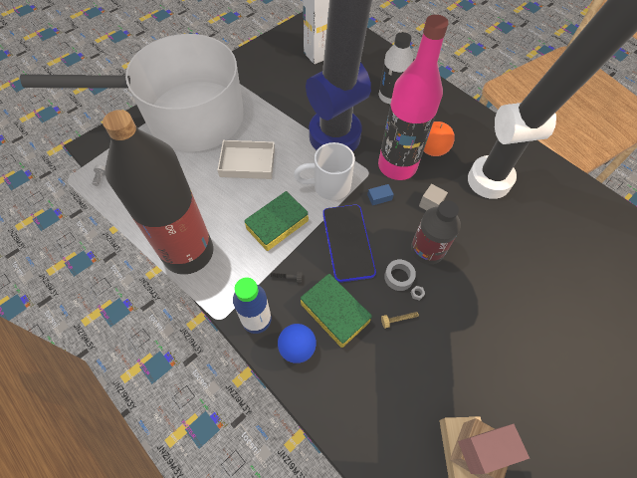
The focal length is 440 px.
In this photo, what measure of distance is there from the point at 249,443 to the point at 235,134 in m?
0.96

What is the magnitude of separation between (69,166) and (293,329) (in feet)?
5.35

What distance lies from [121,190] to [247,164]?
1.111 ft

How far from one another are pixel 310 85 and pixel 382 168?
0.670 feet

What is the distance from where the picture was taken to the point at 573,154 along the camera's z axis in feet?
4.31

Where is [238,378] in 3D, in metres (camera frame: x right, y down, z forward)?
(-0.262, 0.458, 1.430)

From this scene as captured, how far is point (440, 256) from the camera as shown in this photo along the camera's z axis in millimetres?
720

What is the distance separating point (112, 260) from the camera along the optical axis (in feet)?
5.34

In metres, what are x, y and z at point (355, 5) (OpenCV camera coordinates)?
(0.050, -0.314, 0.587)

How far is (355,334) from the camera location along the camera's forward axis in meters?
0.67

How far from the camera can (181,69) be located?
0.91 m

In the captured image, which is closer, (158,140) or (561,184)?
(158,140)

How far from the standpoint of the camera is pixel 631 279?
73.5cm

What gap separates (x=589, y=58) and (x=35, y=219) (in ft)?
6.12

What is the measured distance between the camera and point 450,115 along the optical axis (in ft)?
2.99

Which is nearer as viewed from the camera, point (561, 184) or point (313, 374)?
point (313, 374)

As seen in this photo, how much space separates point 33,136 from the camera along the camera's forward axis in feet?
6.27

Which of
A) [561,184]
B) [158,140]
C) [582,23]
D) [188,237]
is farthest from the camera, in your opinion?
[582,23]

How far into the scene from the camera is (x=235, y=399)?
139.8 centimetres

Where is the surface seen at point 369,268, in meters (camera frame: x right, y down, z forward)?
(0.085, 0.049, 0.728)

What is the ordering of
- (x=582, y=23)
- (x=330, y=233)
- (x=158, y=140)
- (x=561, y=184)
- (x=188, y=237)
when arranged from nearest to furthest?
1. (x=158, y=140)
2. (x=188, y=237)
3. (x=330, y=233)
4. (x=561, y=184)
5. (x=582, y=23)

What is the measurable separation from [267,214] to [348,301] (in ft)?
0.68

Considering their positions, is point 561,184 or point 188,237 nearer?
point 188,237
